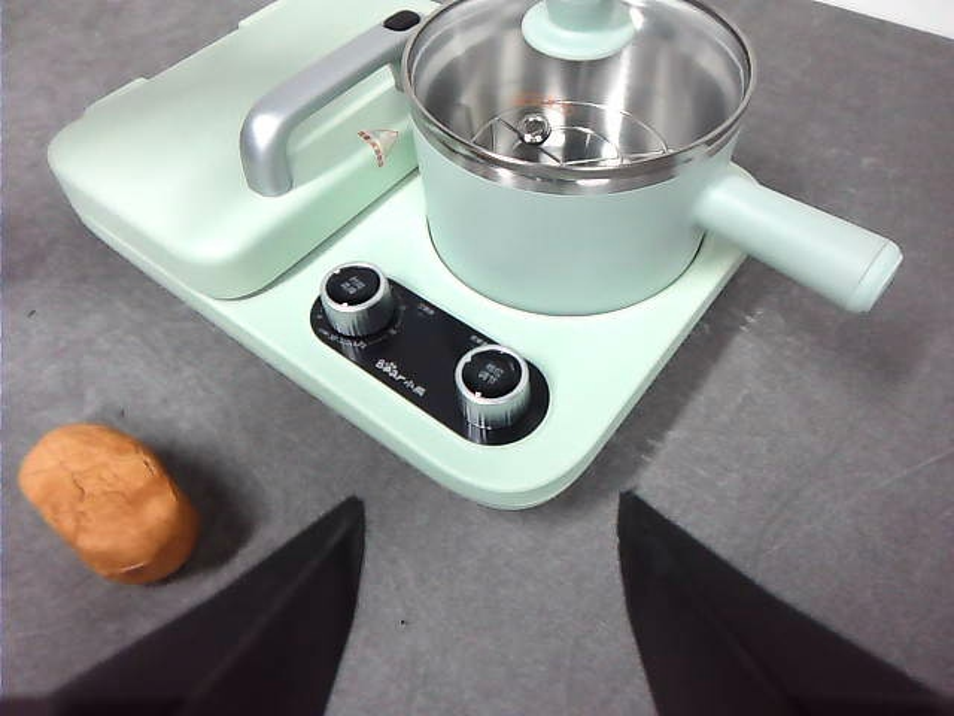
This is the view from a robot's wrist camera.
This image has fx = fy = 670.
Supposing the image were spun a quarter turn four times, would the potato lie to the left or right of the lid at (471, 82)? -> left
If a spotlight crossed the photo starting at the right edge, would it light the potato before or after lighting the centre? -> after
